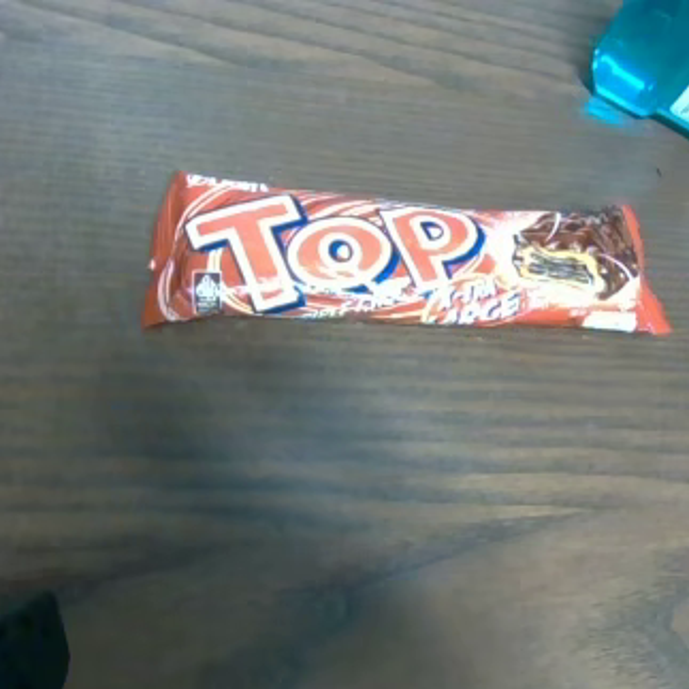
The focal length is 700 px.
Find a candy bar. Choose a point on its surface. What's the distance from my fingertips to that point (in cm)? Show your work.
Where the fingertips would meet: pixel (381, 630), depth ≈ 9.5 cm
Candy bar: pixel (267, 252), depth ≈ 20.7 cm
Forward = object depth - fingertip depth = 20.7 - 9.5 = 11.2 cm
Right of the fingertips ≈ -3.5 cm
Down from the fingertips ≈ -7.3 cm
Total distance = √(forward² + right² + down²) = √(11.2² + (-3.5)² + (-7.3)²) = 13.8 cm
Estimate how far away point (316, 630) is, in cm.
17.9
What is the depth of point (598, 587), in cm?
20.5
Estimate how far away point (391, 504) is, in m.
0.20
